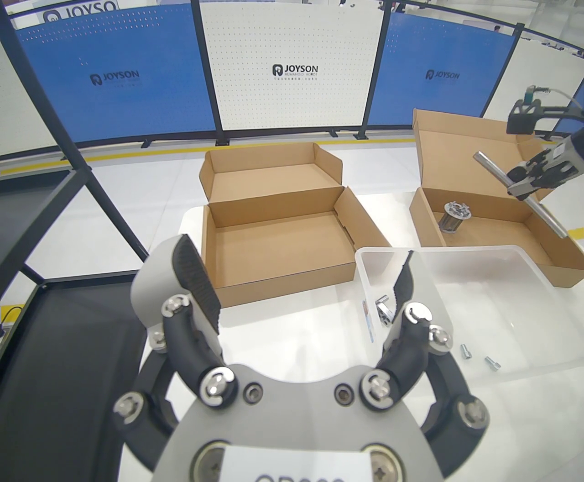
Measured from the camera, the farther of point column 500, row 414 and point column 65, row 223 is point column 65, row 223.
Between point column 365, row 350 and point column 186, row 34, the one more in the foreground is point column 365, row 350.
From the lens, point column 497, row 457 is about 23.1 centimeters away.
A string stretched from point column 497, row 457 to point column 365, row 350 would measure 20.5 centimeters.
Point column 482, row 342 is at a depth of 33.4 centimeters.
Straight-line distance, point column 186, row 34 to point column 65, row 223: 155.3 centimeters.
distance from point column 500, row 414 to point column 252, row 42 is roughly 221.0 centimeters
